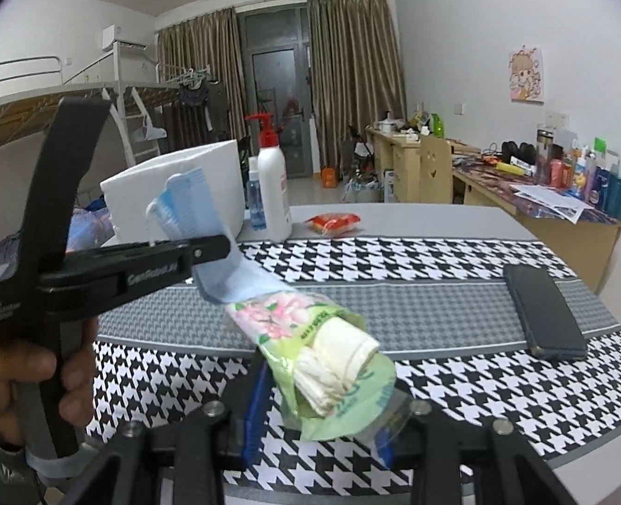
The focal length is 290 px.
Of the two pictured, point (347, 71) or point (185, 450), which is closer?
point (185, 450)

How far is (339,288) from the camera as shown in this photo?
32.4 centimetres

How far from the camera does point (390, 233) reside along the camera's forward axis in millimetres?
446

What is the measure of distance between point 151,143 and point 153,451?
2.38 m

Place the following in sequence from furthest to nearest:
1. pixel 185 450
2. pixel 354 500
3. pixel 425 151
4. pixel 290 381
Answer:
1. pixel 425 151
2. pixel 354 500
3. pixel 290 381
4. pixel 185 450

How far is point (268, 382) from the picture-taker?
100 millimetres

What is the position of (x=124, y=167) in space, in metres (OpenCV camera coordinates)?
(-2.207, -1.075, 2.788)

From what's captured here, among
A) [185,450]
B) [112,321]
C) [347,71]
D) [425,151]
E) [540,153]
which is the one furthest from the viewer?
[347,71]

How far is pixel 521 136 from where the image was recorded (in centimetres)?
113.3

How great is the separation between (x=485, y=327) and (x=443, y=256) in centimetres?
14.7

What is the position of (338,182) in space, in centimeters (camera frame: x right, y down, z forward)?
(35.6, -91.1, 361.0)

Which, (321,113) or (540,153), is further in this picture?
(321,113)

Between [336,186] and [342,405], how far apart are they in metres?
3.51

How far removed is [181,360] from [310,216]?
36.1 cm

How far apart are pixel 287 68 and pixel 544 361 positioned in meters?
4.17

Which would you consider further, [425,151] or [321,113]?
[321,113]

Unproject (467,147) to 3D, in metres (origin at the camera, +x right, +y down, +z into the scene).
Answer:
(1.070, -0.755, 1.669)

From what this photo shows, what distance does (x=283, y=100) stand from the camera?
357.1 cm

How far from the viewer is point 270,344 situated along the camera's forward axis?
108mm

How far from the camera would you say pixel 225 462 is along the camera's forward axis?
0.198ft

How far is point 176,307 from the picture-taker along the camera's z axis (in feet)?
1.04

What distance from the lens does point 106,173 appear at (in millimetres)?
2473

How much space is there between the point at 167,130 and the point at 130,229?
4130mm
